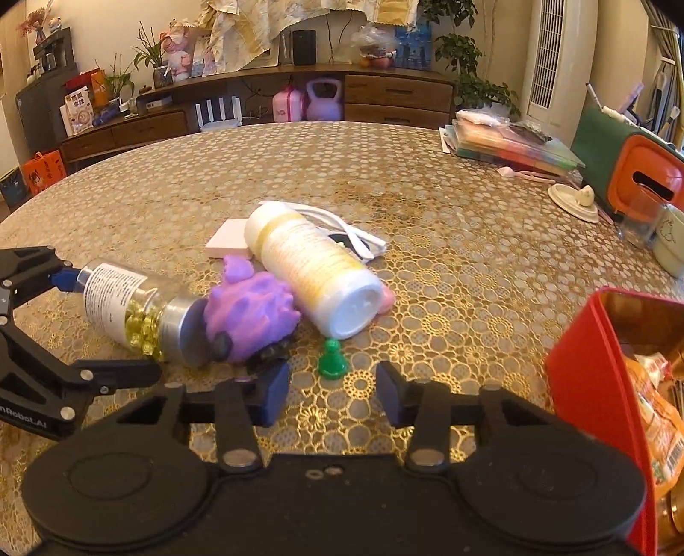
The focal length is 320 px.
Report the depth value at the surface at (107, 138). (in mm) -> around 1431 millimetres
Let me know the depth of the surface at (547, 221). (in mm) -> around 307 millimetres
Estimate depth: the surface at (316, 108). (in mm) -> around 1365 millimetres
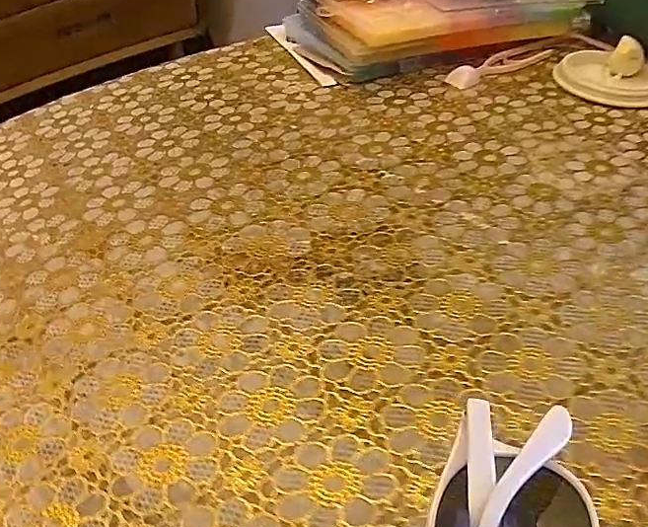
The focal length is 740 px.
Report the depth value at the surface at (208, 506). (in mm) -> around 256 millimetres
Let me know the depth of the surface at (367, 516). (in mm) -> around 247 millimetres
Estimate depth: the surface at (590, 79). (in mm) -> around 503 millimetres
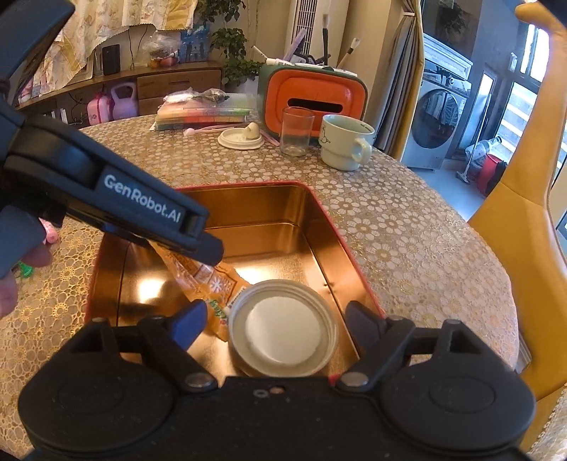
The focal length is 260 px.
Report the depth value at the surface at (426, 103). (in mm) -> around 1383 millimetres
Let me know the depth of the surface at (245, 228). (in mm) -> around 273 millimetres
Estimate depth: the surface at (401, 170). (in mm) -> around 466 millimetres
